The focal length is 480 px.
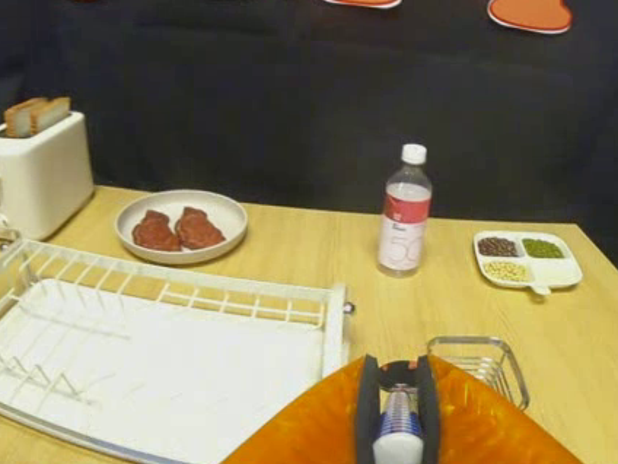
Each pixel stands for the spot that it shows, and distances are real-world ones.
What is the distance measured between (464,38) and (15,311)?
0.768m

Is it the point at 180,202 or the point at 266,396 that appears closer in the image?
the point at 266,396

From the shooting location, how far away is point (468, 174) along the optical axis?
0.789m

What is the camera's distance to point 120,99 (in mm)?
810

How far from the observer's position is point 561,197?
0.788 metres

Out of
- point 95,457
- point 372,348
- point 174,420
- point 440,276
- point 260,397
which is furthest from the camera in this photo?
point 440,276

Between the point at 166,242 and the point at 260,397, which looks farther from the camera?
the point at 166,242

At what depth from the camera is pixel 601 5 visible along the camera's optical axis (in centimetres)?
59.8

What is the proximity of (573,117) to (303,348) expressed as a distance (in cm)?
62.9

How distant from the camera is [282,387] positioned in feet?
1.369

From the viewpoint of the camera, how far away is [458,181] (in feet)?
2.624

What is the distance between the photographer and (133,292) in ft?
1.739

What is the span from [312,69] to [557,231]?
50.9 cm

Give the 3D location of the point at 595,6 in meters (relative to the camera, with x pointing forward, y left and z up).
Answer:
(0.601, -0.468, 0.422)

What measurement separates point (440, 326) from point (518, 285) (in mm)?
132

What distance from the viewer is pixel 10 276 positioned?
500 mm

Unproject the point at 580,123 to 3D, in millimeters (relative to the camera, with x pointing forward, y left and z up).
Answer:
(712, -470, 208)
